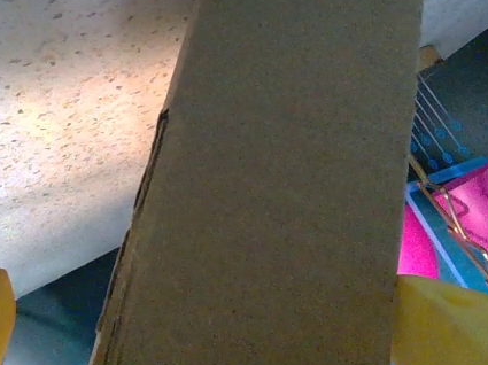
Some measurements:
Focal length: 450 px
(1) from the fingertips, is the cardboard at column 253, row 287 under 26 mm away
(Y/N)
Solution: Y
